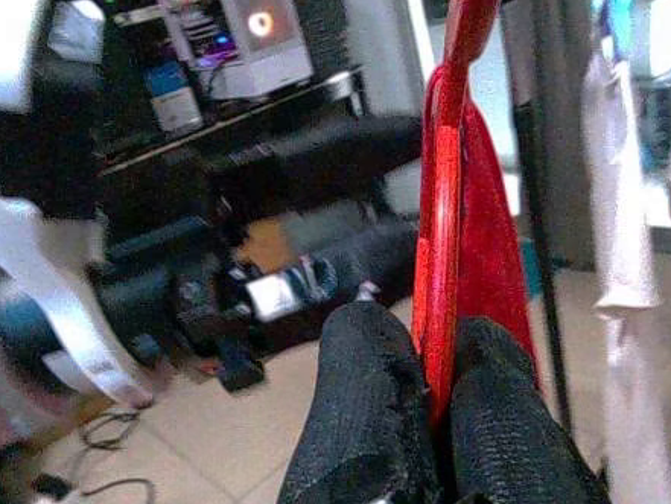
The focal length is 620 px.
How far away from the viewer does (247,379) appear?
180 mm

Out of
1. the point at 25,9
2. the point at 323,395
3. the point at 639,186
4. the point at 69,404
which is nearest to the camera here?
the point at 323,395

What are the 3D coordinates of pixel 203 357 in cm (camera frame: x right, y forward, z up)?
(-3.8, 17.8, -3.0)

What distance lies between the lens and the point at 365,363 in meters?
0.07

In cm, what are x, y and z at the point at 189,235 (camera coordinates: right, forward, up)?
(-4.0, 17.2, 0.4)

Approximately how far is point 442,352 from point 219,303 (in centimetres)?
10.3

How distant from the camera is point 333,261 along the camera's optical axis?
6.76 inches

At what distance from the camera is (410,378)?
0.233ft

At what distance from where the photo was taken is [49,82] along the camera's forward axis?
0.440 ft

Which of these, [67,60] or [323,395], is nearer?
[323,395]

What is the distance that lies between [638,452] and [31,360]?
75.7 centimetres

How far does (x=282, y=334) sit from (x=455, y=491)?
11.7 cm

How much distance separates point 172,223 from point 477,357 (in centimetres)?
12.1

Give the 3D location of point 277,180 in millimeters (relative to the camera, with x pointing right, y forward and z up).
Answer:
(-18, 199, 23)

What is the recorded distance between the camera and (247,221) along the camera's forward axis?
0.658 ft

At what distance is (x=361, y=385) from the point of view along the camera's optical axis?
69 mm

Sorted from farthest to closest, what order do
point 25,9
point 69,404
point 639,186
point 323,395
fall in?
1. point 639,186
2. point 69,404
3. point 25,9
4. point 323,395

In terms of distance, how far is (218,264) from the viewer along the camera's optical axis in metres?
0.17

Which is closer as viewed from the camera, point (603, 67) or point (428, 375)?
point (428, 375)

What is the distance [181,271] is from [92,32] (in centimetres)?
6.3

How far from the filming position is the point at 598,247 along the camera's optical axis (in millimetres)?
698
